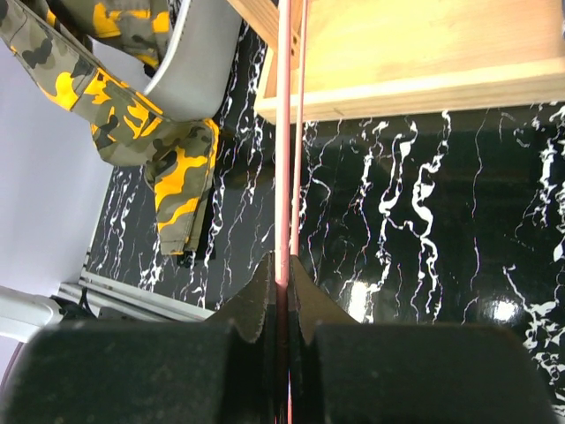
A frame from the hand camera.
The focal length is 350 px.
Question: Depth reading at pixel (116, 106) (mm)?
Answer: From the viewpoint of this photo, pixel (116, 106) is 505 mm away.

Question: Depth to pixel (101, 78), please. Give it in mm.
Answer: Pixel (101, 78) is at a depth of 474 mm.

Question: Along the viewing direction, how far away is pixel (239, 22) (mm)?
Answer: Measured from the camera, pixel (239, 22) is 658 mm away.

